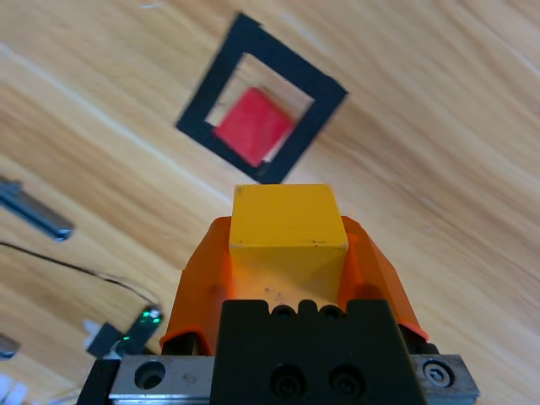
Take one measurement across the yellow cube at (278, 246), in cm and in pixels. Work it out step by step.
Actual span ≈ 4.2 cm
Opposite edges: (229, 247), (348, 245)
Span in the image = √((348 - 229)² + (247 - 245)²) = 119 px
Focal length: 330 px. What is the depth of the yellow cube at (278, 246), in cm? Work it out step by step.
Distance = focal length × actual span / span in the image = 330 × 4.2 / 119 = 11.6 cm
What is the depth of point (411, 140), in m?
0.259
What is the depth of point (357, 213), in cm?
28.5
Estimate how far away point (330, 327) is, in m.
0.076
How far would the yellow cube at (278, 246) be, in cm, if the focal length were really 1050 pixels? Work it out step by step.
Distance = focal length × actual span / span in the image = 1050 × 4.2 / 119 = 37.1 cm
